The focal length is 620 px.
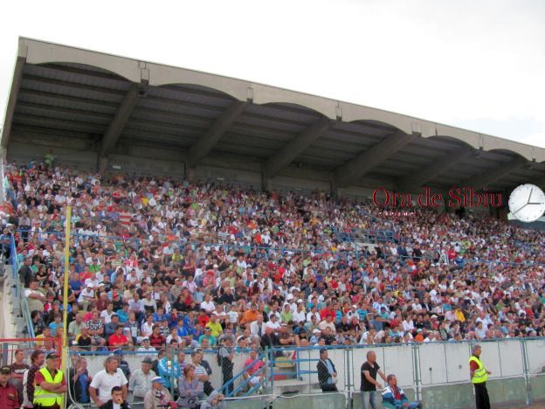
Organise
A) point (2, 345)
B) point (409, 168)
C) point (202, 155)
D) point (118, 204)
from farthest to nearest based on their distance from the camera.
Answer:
point (409, 168)
point (202, 155)
point (118, 204)
point (2, 345)

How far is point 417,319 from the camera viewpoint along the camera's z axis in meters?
19.4

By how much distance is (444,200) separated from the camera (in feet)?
118

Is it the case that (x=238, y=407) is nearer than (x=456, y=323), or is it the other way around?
(x=238, y=407)

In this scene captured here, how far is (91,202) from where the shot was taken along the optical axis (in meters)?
21.5

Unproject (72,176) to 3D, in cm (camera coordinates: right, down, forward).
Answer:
(-748, -106, 2305)

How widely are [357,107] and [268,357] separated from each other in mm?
15667

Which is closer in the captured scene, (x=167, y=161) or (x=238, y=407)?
(x=238, y=407)

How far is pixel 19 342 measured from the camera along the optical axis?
10.7 metres

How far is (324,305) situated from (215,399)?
8.11 meters

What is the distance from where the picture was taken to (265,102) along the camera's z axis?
2334 centimetres

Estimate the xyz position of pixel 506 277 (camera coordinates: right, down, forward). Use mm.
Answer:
(10116, 3157, 26739)

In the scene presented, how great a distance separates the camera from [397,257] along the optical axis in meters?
26.2

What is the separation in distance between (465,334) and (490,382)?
15.6 ft

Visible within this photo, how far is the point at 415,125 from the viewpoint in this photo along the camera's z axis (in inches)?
1072

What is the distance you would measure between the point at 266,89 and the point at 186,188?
5520mm

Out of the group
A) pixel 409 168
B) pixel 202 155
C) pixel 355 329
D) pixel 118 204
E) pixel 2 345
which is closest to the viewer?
pixel 2 345

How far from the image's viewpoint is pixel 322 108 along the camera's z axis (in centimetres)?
2468

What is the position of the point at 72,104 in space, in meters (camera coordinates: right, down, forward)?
(-7.49, -3.74, 23.07)

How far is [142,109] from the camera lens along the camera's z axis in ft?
78.8

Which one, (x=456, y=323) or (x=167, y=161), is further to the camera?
(x=167, y=161)

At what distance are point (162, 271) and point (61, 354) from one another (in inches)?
301

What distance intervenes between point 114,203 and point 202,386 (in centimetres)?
1270
